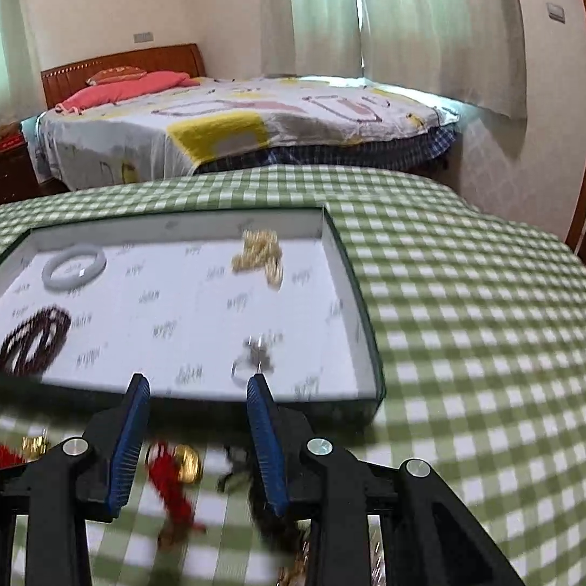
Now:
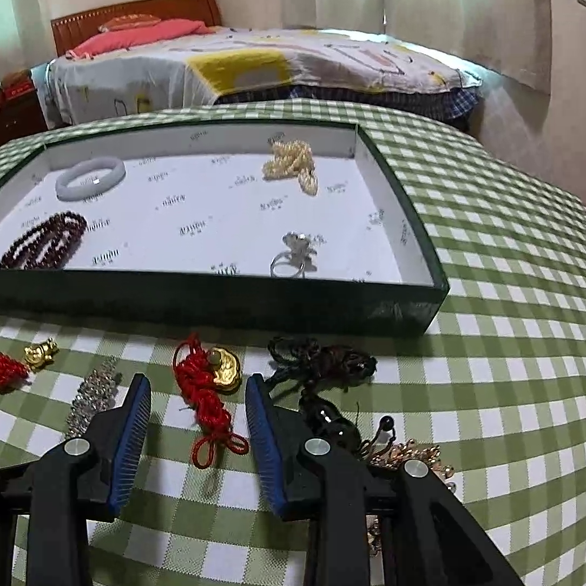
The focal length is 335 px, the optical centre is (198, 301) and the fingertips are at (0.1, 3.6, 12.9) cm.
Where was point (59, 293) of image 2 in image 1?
[49, 390]
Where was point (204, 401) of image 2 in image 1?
[170, 495]
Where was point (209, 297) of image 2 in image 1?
[176, 403]
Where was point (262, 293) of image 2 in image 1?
[221, 399]
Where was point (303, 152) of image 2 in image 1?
[270, 242]
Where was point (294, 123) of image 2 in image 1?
[263, 210]
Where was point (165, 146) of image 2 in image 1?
[142, 234]
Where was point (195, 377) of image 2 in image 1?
[163, 473]
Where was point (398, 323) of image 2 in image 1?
[341, 422]
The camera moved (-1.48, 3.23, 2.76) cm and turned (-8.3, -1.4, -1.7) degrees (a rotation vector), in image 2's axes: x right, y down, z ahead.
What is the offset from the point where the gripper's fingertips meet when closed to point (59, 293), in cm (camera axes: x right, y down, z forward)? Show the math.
In image 1: (49, 390)
Lens distortion: too large to triangulate
Depth ≈ 16.5 cm
Right of the camera ≈ -7.3 cm
Down from the camera ≈ -0.4 cm
From the fingertips = (right, down, depth) − fingertips = (-7.3, -0.4, 16.5) − (0.1, 3.6, 12.9) = (-7.4, -4.0, 3.6) cm
Is that point where the fingertips would close? no
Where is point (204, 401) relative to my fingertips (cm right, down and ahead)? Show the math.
In image 1: (170, 495)
Lens distortion: too large to triangulate
Depth ≈ 12.7 cm
Right of the camera = (x − centre x) × depth ÷ focal length = (204 − 198) × 12.7 ÷ 335 = 0.2 cm
Down from the camera = (y − centre y) × depth ÷ focal length = (401 − 301) × 12.7 ÷ 335 = 3.8 cm
From the fingertips = (right, down, depth) − fingertips = (0.2, 3.8, 12.7) − (0.1, 3.6, 12.9) = (0.1, 0.2, -0.2) cm
Is that point where the fingertips would close? yes
